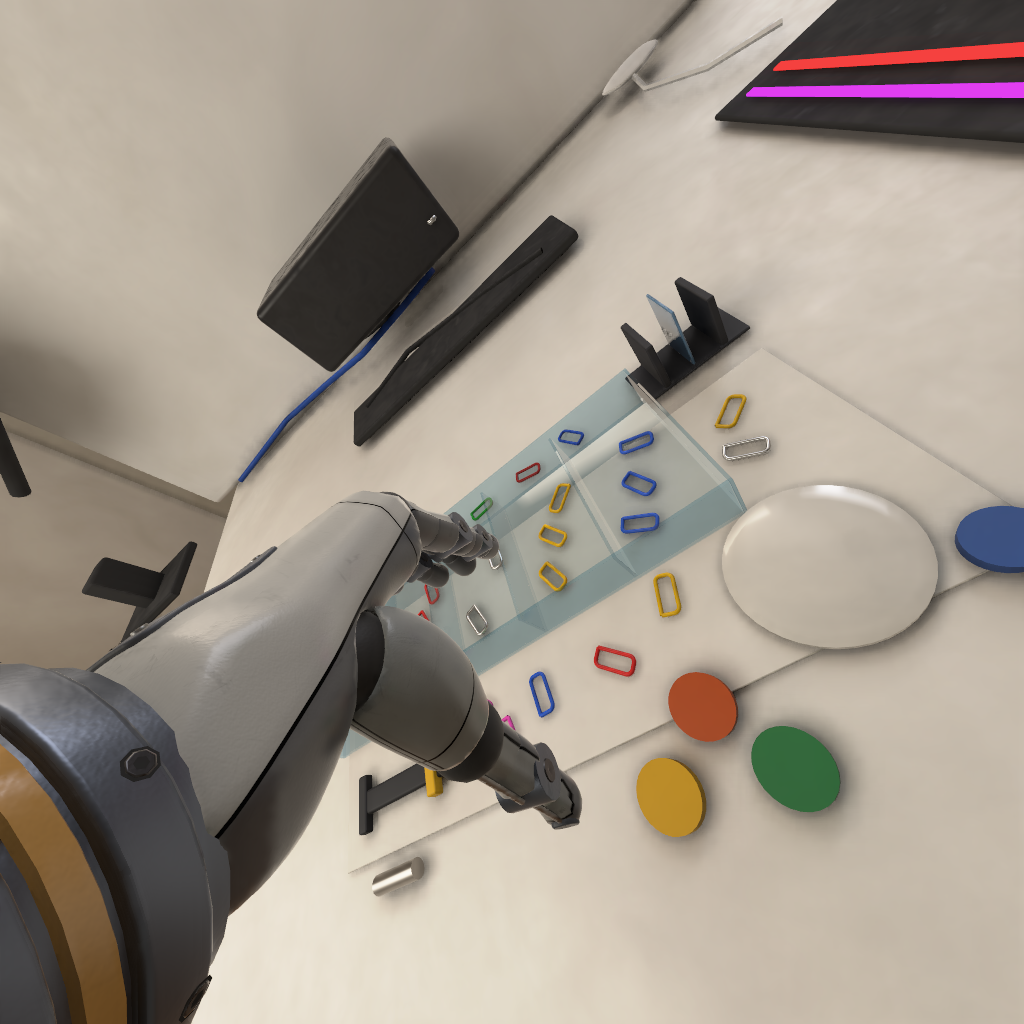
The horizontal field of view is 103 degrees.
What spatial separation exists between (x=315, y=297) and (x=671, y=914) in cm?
102.0

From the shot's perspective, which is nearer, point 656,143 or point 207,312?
point 656,143

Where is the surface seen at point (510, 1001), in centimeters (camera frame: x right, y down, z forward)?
(-0.1, 34.4, 28.6)

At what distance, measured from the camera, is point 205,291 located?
3.295 feet

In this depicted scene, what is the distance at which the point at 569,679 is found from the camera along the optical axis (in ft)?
1.189

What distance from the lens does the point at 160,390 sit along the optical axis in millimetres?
1133

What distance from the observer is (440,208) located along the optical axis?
0.777 meters

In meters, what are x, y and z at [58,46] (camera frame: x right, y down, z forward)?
(-0.794, -0.815, 0.712)

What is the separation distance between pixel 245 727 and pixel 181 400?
1.469 m

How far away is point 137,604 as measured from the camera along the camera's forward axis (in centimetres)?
119.5

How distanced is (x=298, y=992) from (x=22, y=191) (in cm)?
141.7

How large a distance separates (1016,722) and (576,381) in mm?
474

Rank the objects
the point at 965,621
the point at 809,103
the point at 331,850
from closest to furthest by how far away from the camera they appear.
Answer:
the point at 965,621, the point at 331,850, the point at 809,103

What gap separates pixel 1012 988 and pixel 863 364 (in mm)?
371

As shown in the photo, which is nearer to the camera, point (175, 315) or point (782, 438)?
point (782, 438)

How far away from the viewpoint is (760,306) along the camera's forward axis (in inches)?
16.57

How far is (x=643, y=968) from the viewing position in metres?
0.253

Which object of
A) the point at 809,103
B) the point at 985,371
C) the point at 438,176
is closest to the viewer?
the point at 985,371

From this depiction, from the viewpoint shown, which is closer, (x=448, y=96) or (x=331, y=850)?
(x=331, y=850)

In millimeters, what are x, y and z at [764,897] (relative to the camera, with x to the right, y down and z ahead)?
(146, 223, 235)

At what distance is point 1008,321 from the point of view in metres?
0.287

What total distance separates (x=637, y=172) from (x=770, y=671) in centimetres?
81.2

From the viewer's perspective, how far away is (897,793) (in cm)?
22.3
